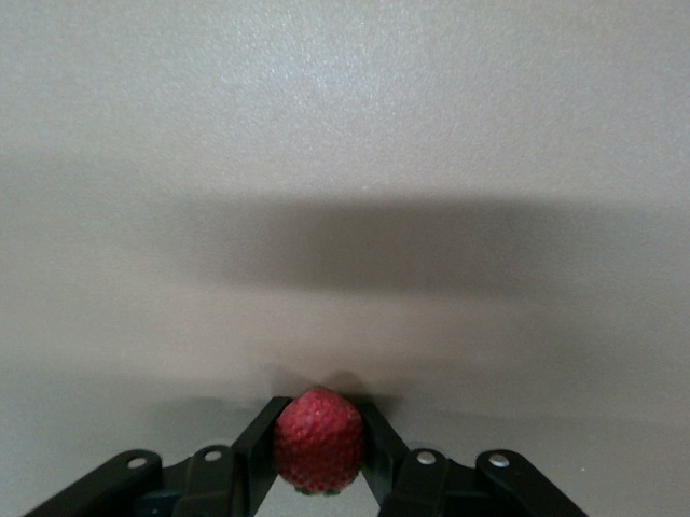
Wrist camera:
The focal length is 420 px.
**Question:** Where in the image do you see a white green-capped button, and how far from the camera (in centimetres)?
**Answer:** No white green-capped button in view.

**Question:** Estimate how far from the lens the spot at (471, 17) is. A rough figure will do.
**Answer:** 11 centimetres.

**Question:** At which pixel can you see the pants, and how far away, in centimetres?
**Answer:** Not in view.

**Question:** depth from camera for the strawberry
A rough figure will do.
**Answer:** 12 centimetres.

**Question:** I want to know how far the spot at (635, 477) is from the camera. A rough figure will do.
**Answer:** 15 centimetres.

